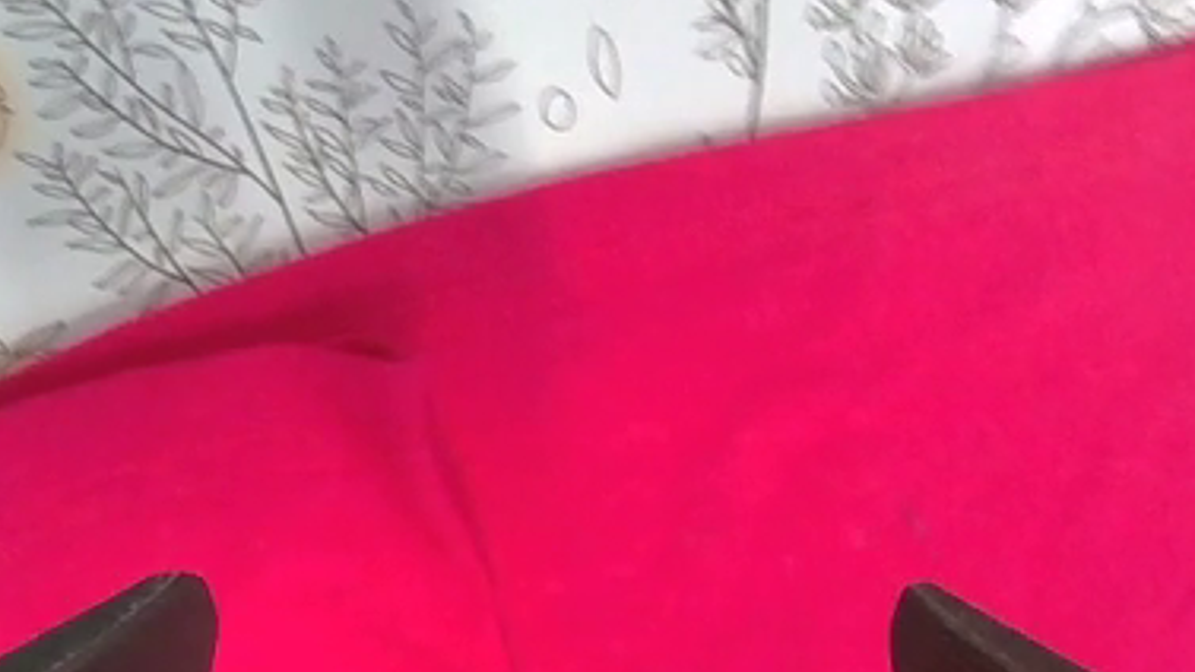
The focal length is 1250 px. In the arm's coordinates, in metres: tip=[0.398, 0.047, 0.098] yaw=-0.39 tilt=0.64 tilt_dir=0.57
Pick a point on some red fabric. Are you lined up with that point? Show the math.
Red fabric: at (559, 483)
Where the gripper would land if it went straight down: (368, 415)
Offset right in the image ≈ 0.035 m
Offset up in the image ≈ -0.018 m
Image right, in the arm's axes = (cos(yaw), sin(yaw)) = (cos(-0.39), sin(-0.39)) = (0.925, -0.380)
Image up, in the arm's axes = (-sin(yaw), cos(yaw)) = (0.380, 0.925)
Move = offset right × image right + offset up × image up = 0.035 × (0.925, -0.380) + (-0.018) × (0.380, 0.925) = (0.026, -0.030) m
New position = tip + move = (0.398, 0.047) + (0.026, -0.030) = (0.424, 0.017) m
Distance to move = √(0.026² + (-0.030)²) = 0.040 m
Lined up (within 0.02 m)? 0.040 ≥ 0.02, so no
